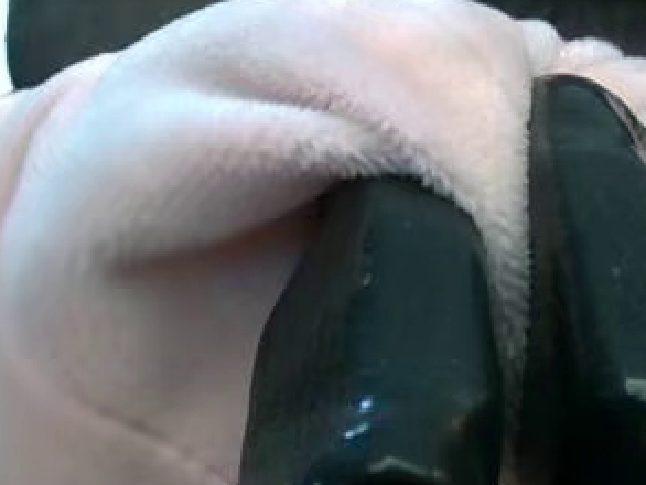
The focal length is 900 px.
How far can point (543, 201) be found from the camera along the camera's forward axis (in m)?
0.068

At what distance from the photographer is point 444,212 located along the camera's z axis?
0.214 ft

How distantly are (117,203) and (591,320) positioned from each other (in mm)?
39

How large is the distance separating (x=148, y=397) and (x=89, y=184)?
20mm

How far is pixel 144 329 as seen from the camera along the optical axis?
0.259ft

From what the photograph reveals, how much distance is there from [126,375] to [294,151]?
0.027 meters

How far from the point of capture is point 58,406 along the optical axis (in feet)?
0.272

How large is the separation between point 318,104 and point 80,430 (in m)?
0.038

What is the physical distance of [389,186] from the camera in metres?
0.067

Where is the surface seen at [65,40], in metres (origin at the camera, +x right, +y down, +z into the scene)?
(-0.189, -0.148, 0.647)

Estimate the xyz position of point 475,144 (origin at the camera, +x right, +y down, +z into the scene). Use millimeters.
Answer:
(12, -8, 70)

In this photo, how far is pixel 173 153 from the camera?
0.073 meters

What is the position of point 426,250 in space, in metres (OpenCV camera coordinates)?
(0.007, 0.000, 0.062)

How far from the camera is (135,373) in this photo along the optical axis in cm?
8.1

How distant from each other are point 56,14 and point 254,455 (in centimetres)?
64.6

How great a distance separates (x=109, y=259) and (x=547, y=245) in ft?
0.119

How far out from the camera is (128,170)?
0.246 ft

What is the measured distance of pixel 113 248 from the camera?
7.6 centimetres
